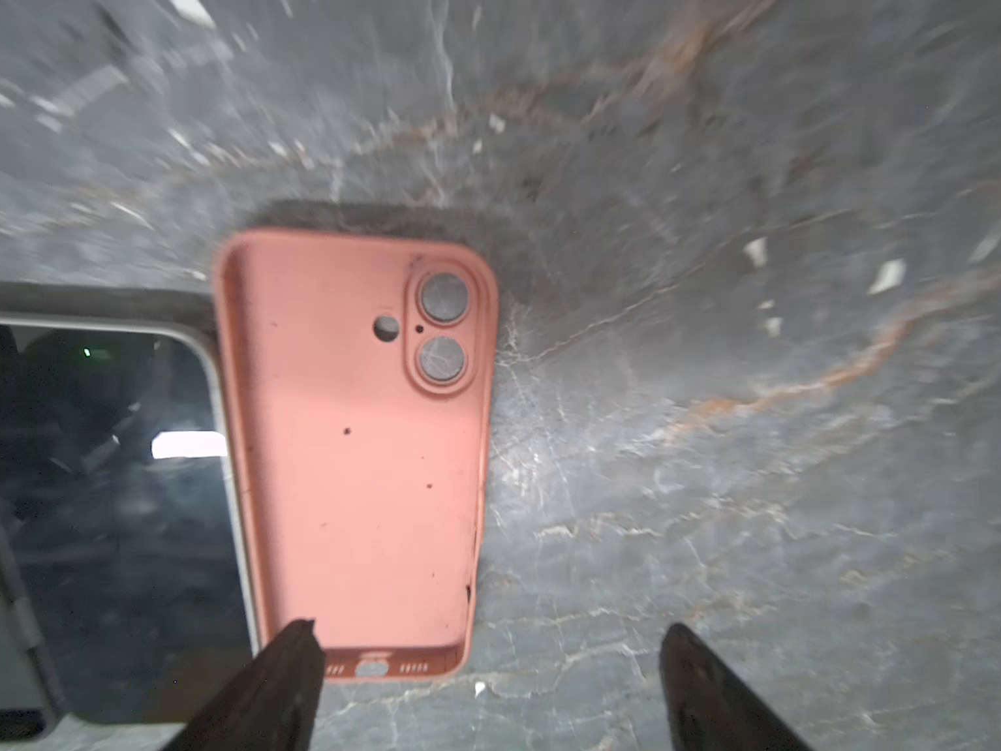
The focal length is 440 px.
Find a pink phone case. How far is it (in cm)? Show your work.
Pixel: (358, 425)
Edges: (329, 676), (360, 237)
Span in the image = √((360 - 329)² + (676 - 237)²) = 440 px
Actual span ≈ 15.4 cm
Depth = focal length · actual span / span in the image = 440 · 15.4 / 440 = 15.4 cm
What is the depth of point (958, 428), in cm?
16.8
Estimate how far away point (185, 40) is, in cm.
10.2
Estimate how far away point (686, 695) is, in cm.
8.6
